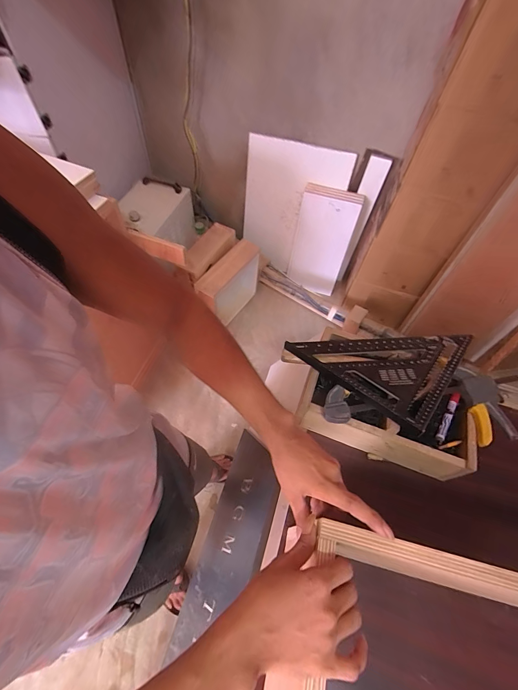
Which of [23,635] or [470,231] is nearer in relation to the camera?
[23,635]

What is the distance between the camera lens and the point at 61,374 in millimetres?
222

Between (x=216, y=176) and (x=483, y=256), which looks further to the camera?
(x=216, y=176)

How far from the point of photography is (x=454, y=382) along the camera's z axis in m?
0.668

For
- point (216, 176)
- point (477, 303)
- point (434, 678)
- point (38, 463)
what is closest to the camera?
point (38, 463)

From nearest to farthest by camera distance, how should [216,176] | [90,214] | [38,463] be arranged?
[38,463], [90,214], [216,176]

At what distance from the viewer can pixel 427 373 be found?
2.078 feet

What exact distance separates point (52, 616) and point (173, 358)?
1417mm

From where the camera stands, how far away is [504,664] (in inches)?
20.66

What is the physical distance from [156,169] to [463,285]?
1616 millimetres

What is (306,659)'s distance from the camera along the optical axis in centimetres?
29.0

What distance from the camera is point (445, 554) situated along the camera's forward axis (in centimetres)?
36.2

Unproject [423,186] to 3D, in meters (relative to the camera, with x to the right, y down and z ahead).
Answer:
(0.601, -0.580, 1.145)

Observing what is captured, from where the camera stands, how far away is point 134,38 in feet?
4.099

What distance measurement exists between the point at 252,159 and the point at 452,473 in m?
1.501

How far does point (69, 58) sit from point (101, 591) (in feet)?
6.002

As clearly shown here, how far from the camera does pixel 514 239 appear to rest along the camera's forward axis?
1.081 meters

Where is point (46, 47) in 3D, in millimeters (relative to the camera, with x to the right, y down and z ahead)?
(-810, -1137, 1198)

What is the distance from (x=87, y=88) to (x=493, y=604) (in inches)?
82.70

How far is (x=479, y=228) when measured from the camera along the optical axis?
1.124 m

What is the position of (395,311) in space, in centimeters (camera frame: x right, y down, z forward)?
(69.7, -17.1, 160.1)

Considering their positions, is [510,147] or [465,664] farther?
[510,147]

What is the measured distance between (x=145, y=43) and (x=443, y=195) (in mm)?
1303
